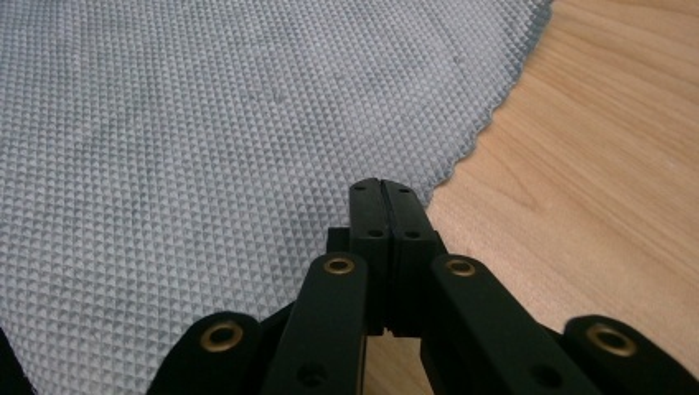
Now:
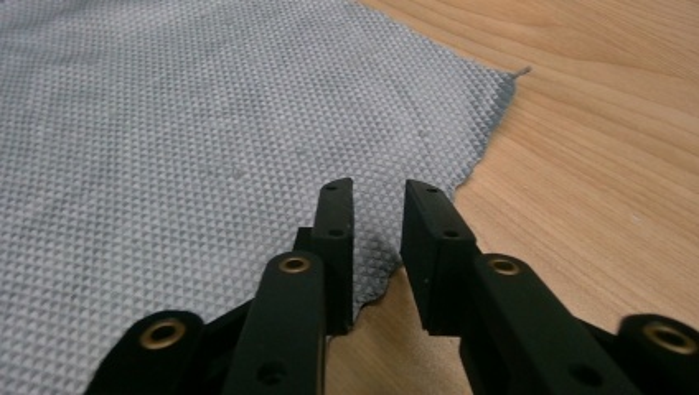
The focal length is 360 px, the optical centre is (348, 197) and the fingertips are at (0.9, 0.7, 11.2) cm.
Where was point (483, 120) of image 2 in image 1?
[518, 46]
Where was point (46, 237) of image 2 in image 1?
[100, 159]
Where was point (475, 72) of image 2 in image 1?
[508, 1]
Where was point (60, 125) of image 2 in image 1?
[95, 54]
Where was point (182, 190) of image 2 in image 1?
[225, 114]
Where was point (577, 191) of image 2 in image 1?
[613, 137]
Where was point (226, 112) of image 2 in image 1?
[261, 40]
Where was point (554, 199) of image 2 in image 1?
[589, 144]
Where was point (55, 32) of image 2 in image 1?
out of view
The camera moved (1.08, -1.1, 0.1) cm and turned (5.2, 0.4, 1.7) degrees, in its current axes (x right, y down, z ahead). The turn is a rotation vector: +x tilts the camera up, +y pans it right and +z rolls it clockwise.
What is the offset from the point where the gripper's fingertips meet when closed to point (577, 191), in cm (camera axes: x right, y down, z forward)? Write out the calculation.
In image 1: (613, 137)
Lens distortion: small
Corrected for the turn = (613, 137) rotated by (-5.2, -0.4, -1.7) degrees = (605, 163)
Parallax in x = 605 − 577 = 28 px
Pixels from centre = 605 − 348 = 257 px
Depth = (focal length × move right − pixels from centre × move ahead) ÷ parallax = (360 × 1.08 − 257 × 0.1) ÷ 28 = (388.8 − 25.7) ÷ 28 = 363.1 ÷ 28 = 13.0 cm
Right of the camera = (x − centre x) × depth ÷ focal length = (577 − 348) × 13.0 ÷ 360 = 8.3 cm
Down from the camera = (y − centre y) × depth ÷ focal length = (191 − 197) × 13.0 ÷ 360 = -0.2 cm
From the fingertips = (right, down, depth) − fingertips = (8.3, -0.2, 13.0) − (0.9, 0.7, 11.2) = (7.4, -0.9, 1.8) cm
Between the fingers? no
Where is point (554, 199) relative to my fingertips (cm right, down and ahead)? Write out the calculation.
In image 1: (589, 144)
Lens distortion: small
Corrected for the turn = (589, 144) rotated by (-5.2, -0.4, -1.7) degrees = (582, 170)
Parallax in y = 170 − 199 = -29 px
Pixels from centre = 170 − 197 = -27 px
Depth = (focal length × move down − pixels from centre × move ahead) ÷ parallax = (360 × (-1.1) − (-27) × 0.1) ÷ (-29) = (-396 − (-2.7)) ÷ (-29) = -393.3 ÷ (-29) = 13.6 cm
Right of the camera = (x − centre x) × depth ÷ focal length = (554 − 348) × 13.6 ÷ 360 = 7.8 cm
Down from the camera = (y − centre y) × depth ÷ focal length = (199 − 197) × 13.6 ÷ 360 = 0.1 cm
From the fingertips = (right, down, depth) − fingertips = (7.8, 0.1, 13.6) − (0.9, 0.7, 11.2) = (6.9, -0.6, 2.4) cm
Between the fingers? no
